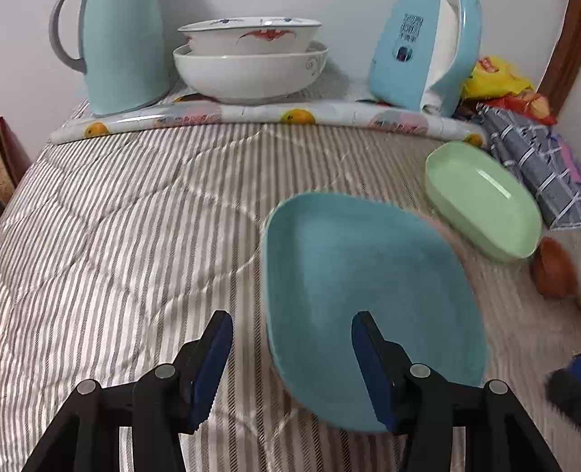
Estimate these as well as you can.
<question>Can you tell how far the striped counter at (x=115, y=248) is from the camera?
(A) 19.2 centimeters (B) 39.4 centimeters</question>
<answer>(A) 19.2 centimeters</answer>
<question>Tell me by how much pixel (x=490, y=88) is farther from the camera than the blue plate at (x=369, y=294).
(A) 8.0 centimeters (B) 16.4 centimeters</question>
<answer>(B) 16.4 centimeters</answer>
<question>Pixel (x=80, y=144) nearer to the lens than pixel (x=190, y=393)?
(A) Yes (B) No</question>
<answer>(B) No</answer>
<question>Which object has the greater depth, pixel (x=484, y=416) or the green plate at (x=485, y=199)?
(A) the green plate at (x=485, y=199) (B) pixel (x=484, y=416)</question>
<answer>(A) the green plate at (x=485, y=199)</answer>
<question>Work out how far pixel (x=114, y=76) is from the camera's viewpoint.
(A) 26.1 centimeters (B) 14.0 centimeters</question>
<answer>(A) 26.1 centimeters</answer>
<question>Between pixel (x=364, y=85) and pixel (x=444, y=336), what's closest to the camera?
(A) pixel (x=444, y=336) (B) pixel (x=364, y=85)</question>
<answer>(A) pixel (x=444, y=336)</answer>
<question>Give the 3D distance separating the blue plate at (x=369, y=294) and the striped counter at (x=115, y=248).
(A) 34.0 centimeters (B) 19.4 centimeters</question>
<answer>(B) 19.4 centimeters</answer>
